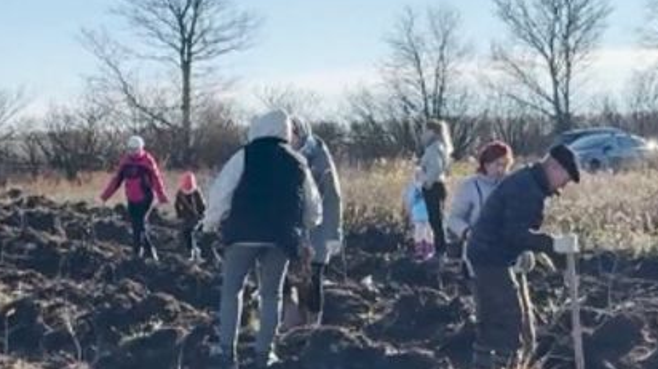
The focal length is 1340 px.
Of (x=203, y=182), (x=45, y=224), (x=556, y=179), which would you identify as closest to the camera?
(x=556, y=179)

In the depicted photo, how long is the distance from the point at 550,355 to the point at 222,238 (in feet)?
7.20

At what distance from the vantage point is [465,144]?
117ft

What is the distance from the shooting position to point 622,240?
47.9ft

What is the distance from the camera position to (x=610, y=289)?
1140 centimetres

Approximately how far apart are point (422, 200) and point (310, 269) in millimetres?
4863

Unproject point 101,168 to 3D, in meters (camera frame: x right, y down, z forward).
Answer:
(-5.88, -0.41, 34.68)

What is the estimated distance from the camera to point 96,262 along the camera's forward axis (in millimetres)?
13906

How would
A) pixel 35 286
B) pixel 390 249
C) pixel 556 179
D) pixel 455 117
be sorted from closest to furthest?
pixel 556 179, pixel 35 286, pixel 390 249, pixel 455 117

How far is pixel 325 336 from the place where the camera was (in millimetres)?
8253

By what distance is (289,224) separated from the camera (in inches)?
305

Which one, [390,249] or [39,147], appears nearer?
[390,249]

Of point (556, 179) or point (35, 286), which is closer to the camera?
point (556, 179)

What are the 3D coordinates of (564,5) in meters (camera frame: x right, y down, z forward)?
(8.84, -6.71, 49.84)

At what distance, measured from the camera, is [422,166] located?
13503 millimetres

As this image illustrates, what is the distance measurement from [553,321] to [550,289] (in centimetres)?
157

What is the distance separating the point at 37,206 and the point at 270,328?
46.8ft

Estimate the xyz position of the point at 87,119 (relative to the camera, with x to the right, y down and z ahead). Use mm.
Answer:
(-6445, -1746, 35751)

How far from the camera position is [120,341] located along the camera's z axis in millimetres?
9611

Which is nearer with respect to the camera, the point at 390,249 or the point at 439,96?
the point at 390,249

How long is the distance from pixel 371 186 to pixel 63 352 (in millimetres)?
10954

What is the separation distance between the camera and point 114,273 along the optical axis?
1320cm

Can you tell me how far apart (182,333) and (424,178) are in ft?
15.3
